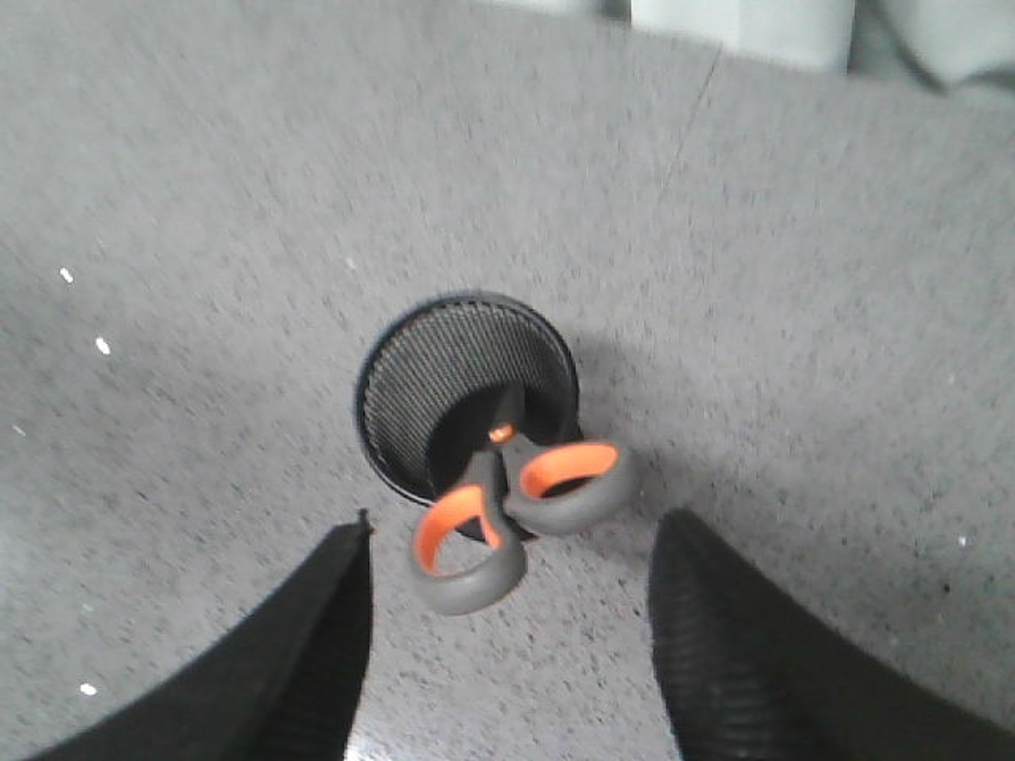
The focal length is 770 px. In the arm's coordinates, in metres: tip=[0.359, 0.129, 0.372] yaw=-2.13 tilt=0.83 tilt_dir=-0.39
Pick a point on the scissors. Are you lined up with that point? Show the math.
Scissors: pixel (509, 482)
Spot straight below the gripper: (624, 686)
Offset right in the picture ≈ -0.025 m
Offset up in the picture ≈ 0.054 m
Picture right, in the arm's axes = (cos(yaw), sin(yaw)) = (cos(-2.13), sin(-2.13)) = (-0.531, -0.848)
Picture up, in the arm's axes = (-sin(yaw), cos(yaw)) = (0.848, -0.531)
Move = offset right × picture right + offset up × picture up = -0.025 × (-0.531, -0.848) + 0.054 × (0.848, -0.531) = (0.059, -0.007) m
Target = tip + move = (0.359, 0.129) + (0.059, -0.007) = (0.418, 0.122) m
Length of the move = √(0.059² + (-0.007)²) = 0.059 m
Lined up (within 0.02 m)? 0.059 ≥ 0.02, so no
